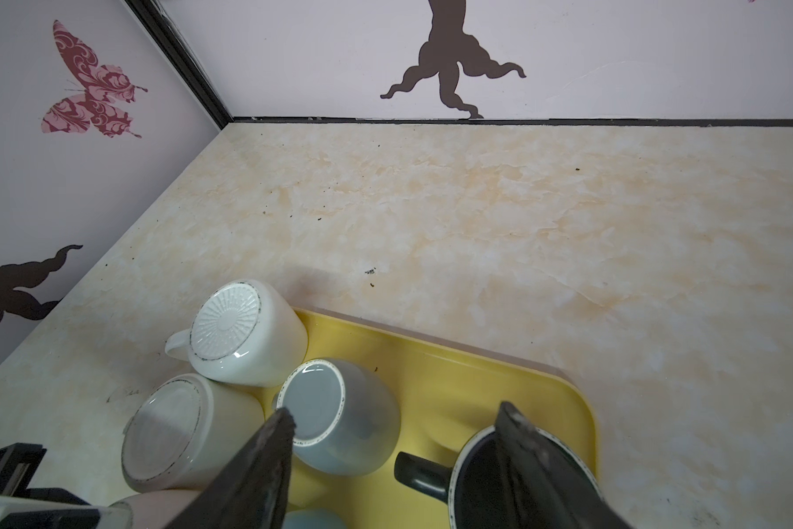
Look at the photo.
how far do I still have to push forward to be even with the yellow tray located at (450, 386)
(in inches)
5.5

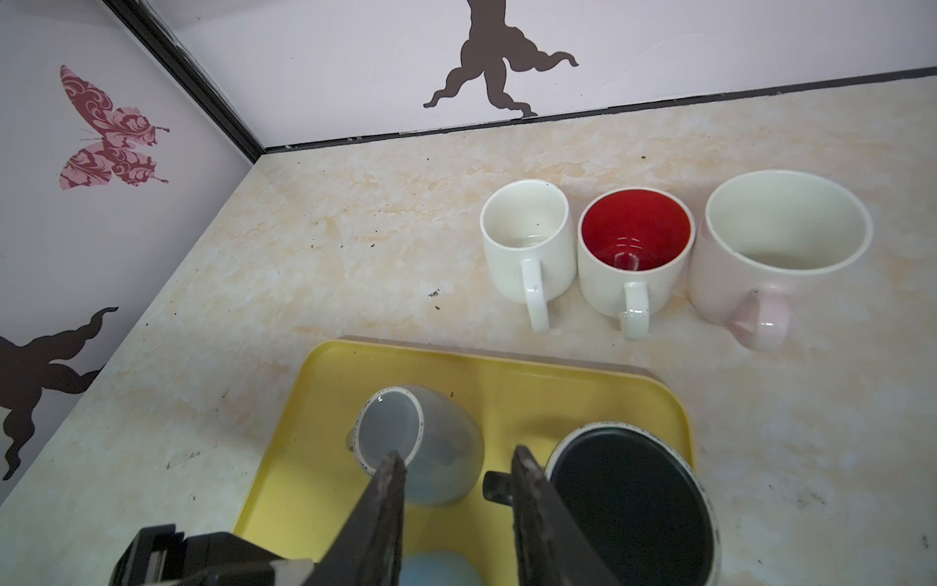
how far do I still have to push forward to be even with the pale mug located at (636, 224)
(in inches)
9.3

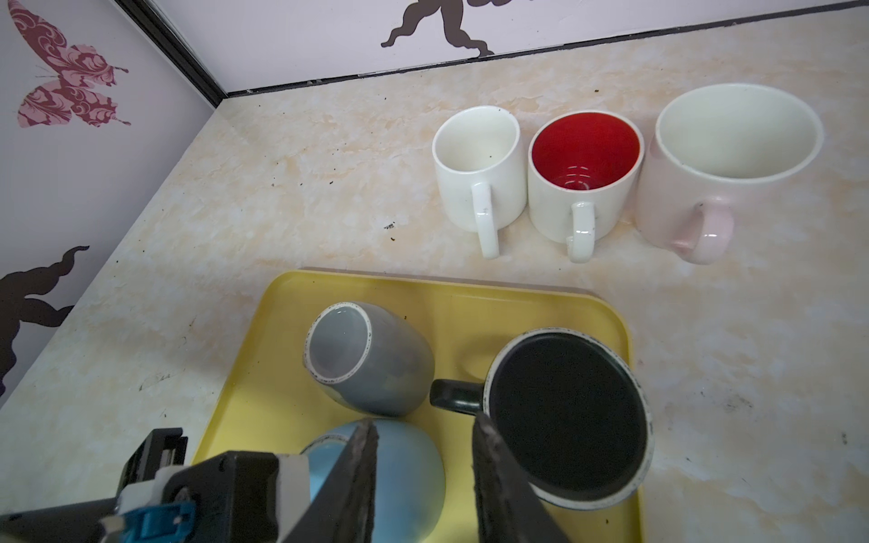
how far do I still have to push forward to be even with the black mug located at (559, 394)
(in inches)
2.1

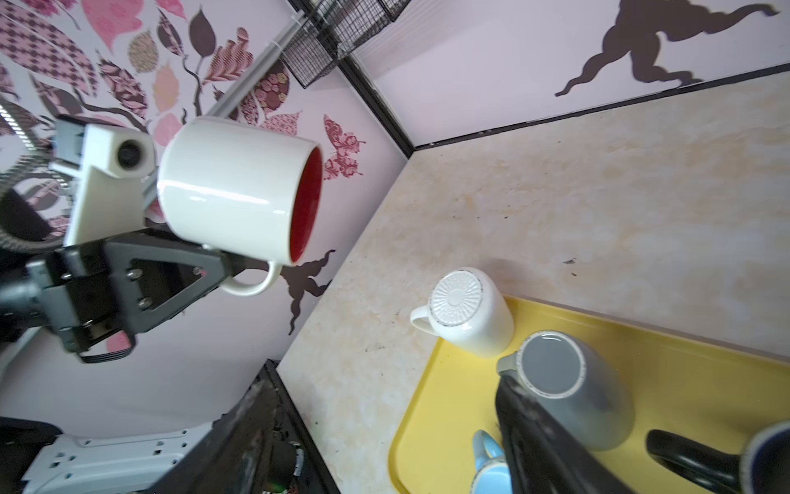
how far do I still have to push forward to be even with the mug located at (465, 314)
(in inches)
7.6

